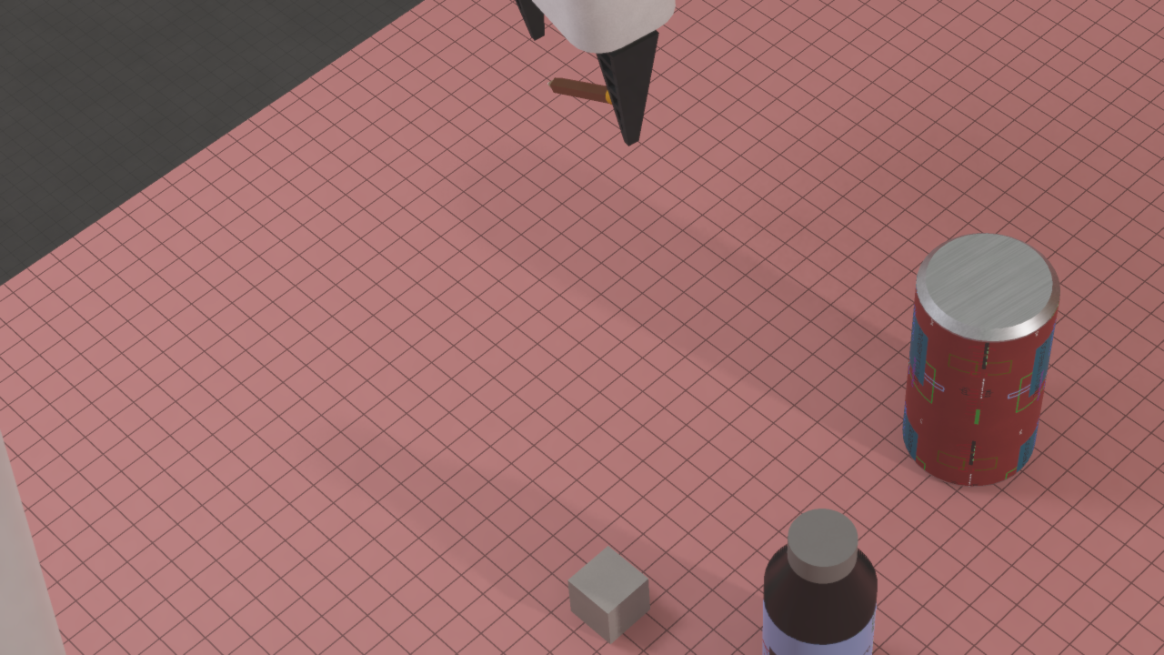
real distance the block located at (609, 594) to the can located at (978, 357) (centimetres) = 20
farther target (pixel (30, 651), the bottle located at (819, 590)) = bottle located at (819, 590)
the can located at (978, 357) or pixel (704, 191) in front = can located at (978, 357)
nearer to lens (pixel (220, 35) / pixel (840, 495)) = pixel (840, 495)
depth of the block located at (609, 594) (centimetres) = 105
estimated depth of the pencil located at (580, 89) (centimetres) = 108
measured depth of pixel (968, 307) (centimetres) = 103
